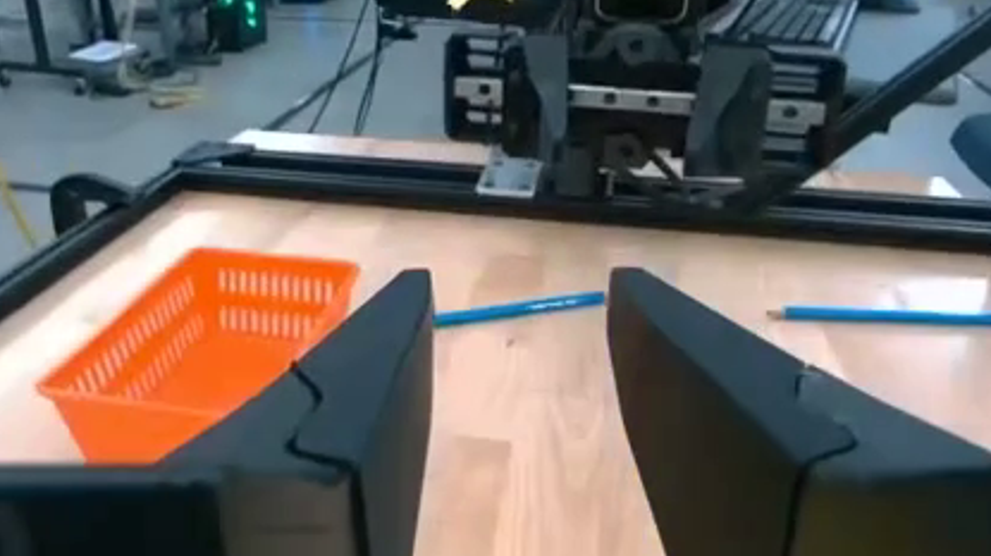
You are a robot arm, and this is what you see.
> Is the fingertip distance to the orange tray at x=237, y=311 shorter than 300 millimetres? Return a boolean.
False
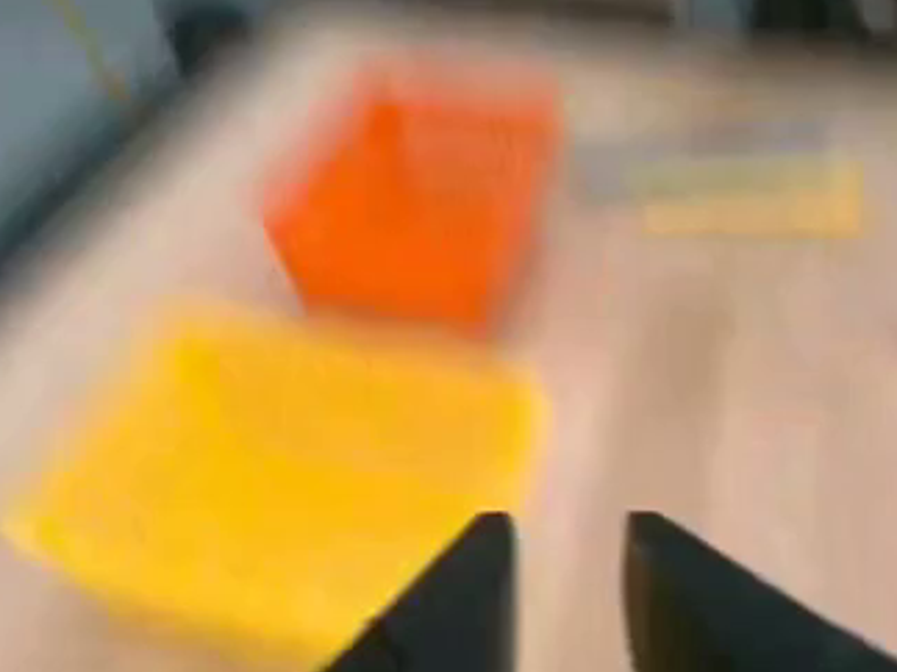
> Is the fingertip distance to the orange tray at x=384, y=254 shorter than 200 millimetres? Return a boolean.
False
